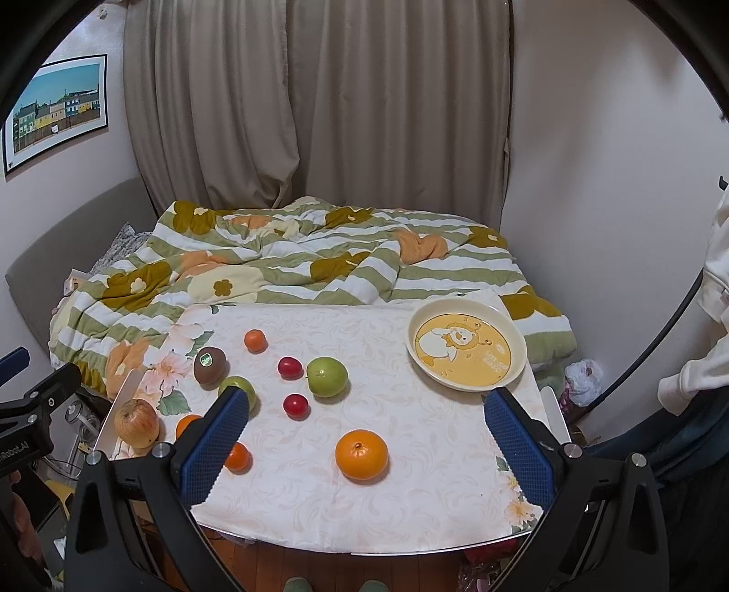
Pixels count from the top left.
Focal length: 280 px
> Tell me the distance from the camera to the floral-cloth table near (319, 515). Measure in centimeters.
24 cm
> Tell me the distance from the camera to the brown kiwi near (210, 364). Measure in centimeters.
36 cm
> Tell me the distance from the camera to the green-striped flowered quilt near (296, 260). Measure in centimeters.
96 cm
